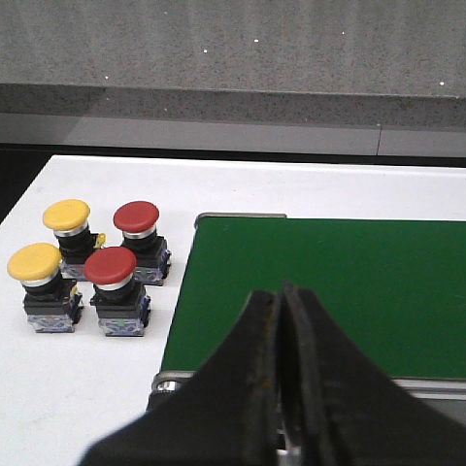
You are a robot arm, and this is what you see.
**Question:** In a horizontally flipped copy of this photo, which side would the yellow button at pixel (37, 261) be on compared with the red button at pixel (136, 217), right or left?
**Answer:** right

**Question:** Is the yellow button at pixel (37, 261)'s pixel column index in the image lower than the red button at pixel (136, 217)'s?
**Answer:** yes

